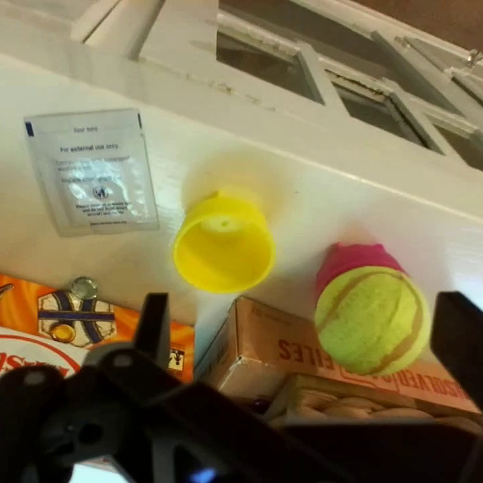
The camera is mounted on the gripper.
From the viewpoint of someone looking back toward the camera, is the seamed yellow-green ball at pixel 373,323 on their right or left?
Left.
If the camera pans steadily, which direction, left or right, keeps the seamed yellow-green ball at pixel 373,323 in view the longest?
Right.
